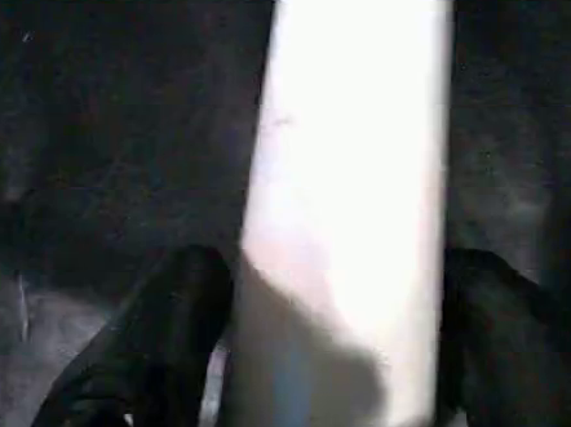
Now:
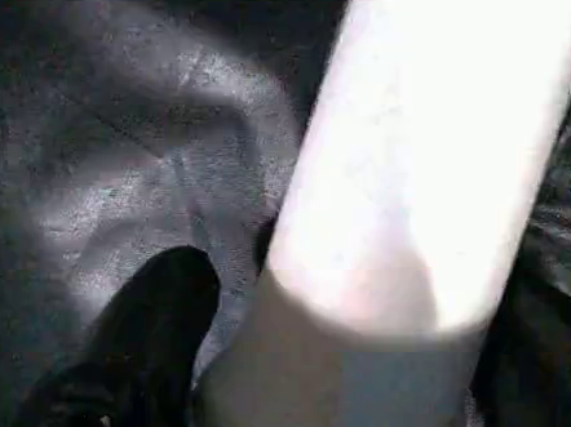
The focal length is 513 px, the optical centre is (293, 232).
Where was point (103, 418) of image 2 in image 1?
on the gripper
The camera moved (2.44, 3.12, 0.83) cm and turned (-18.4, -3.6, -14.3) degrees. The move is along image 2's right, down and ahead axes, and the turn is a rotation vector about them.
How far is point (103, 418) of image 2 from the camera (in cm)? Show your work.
Match in image 1: it moves with the camera, so can't triangulate
Estimated depth ≈ 6.0 cm
